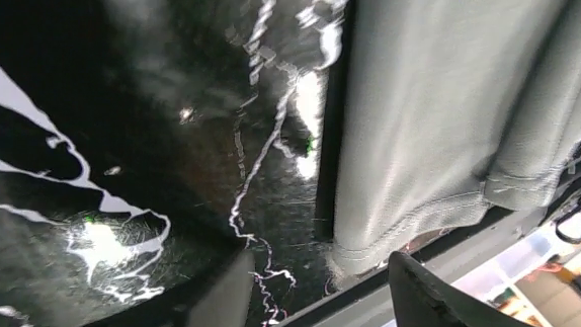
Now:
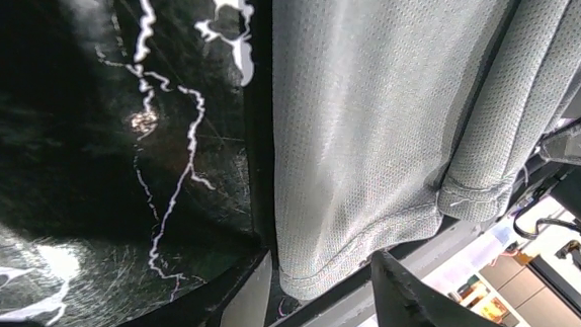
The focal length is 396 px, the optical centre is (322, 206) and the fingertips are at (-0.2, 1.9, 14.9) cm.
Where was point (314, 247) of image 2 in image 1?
[367, 222]
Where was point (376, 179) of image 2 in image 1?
[426, 163]
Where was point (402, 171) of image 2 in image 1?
[451, 158]
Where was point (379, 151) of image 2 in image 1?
[431, 137]
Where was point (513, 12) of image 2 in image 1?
[566, 8]
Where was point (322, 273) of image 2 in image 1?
[372, 248]
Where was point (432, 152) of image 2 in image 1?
[480, 141]
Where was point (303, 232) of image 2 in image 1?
[358, 206]
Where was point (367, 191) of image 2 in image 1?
[418, 174]
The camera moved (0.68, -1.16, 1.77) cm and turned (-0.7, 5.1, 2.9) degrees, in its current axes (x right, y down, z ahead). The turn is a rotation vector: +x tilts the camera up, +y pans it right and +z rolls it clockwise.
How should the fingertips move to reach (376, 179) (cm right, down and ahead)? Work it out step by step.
Same point in image 1: (426, 163)
Lens distortion: small
Without the rotation = (426, 163) rotated by (0.7, -5.1, -2.9) degrees = (387, 155)
Parallax in y = 155 − 179 = -24 px
Pixels from centre = 155 − 206 = -51 px
Depth = (focal length × move down − pixels from centre × move ahead) ÷ parallax = (396 × (-1.16) − (-51) × 1.77) ÷ (-24) = (-459.36 − (-90.27)) ÷ (-24) = -369.09 ÷ (-24) = 15.4 cm
Right of the camera = (x − centre x) × depth ÷ focal length = (376 − 322) × 15.4 ÷ 396 = 2.1 cm
Down from the camera = (y − centre y) × depth ÷ focal length = (179 − 206) × 15.4 ÷ 396 = -1.1 cm
Offset = (right, down, depth) − fingertips = (2.1, -1.1, 15.4) − (-0.2, 1.9, 14.9) = (2.3, -3.0, 0.5) cm
If I closed now, would that point be between the fingertips? no
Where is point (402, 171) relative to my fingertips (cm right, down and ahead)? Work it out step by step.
Same point in image 1: (451, 158)
Lens distortion: small
Without the rotation = (451, 158) rotated by (0.7, -5.1, -2.9) degrees = (411, 149)
Parallax in y = 149 − 171 = -22 px
Pixels from centre = 149 − 206 = -57 px
Depth = (focal length × move down − pixels from centre × move ahead) ÷ parallax = (396 × (-1.16) − (-57) × 1.77) ÷ (-22) = (-459.36 − (-100.89)) ÷ (-22) = -358.47 ÷ (-22) = 16.3 cm
Right of the camera = (x − centre x) × depth ÷ focal length = (402 − 322) × 16.3 ÷ 396 = 3.3 cm
Down from the camera = (y − centre y) × depth ÷ focal length = (171 − 206) × 16.3 ÷ 396 = -1.4 cm
Offset = (right, down, depth) − fingertips = (3.3, -1.4, 16.3) − (-0.2, 1.9, 14.9) = (3.5, -3.3, 1.4) cm
If I closed now, would that point be between the fingertips? no
